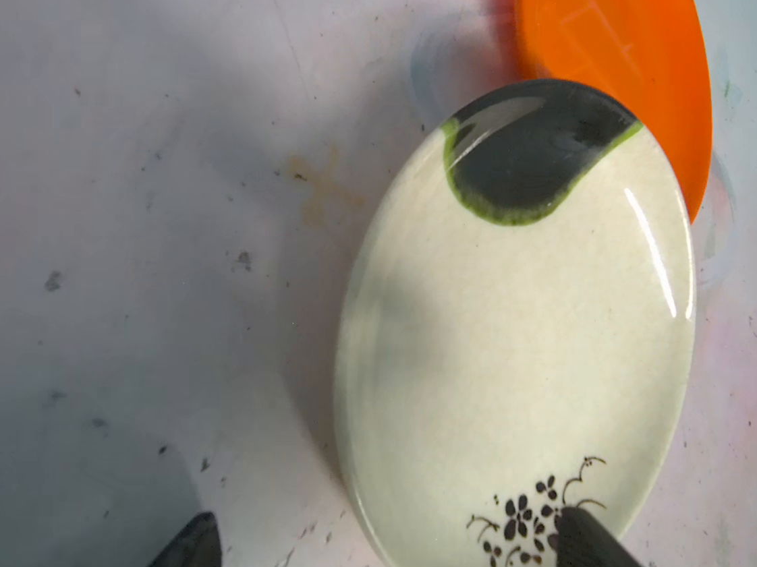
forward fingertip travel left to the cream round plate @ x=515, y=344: 0.065m
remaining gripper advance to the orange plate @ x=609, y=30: 0.167m
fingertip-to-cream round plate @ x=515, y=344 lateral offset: 0.045m to the right
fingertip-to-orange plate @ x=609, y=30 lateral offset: 0.104m to the right
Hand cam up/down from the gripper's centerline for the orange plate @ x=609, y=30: up
